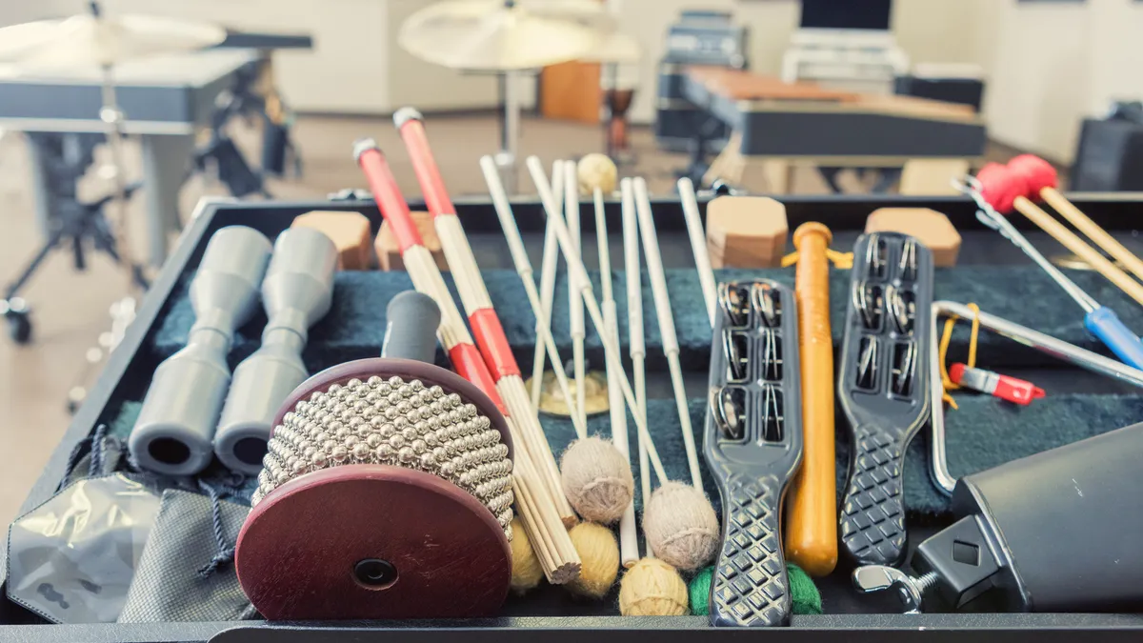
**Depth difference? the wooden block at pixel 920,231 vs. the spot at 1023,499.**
24.5 cm.

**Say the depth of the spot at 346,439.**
44.6 cm.

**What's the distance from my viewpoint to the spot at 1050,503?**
50.0 cm.

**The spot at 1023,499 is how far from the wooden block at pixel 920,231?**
28.1 cm.

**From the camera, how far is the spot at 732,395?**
58.4 cm.

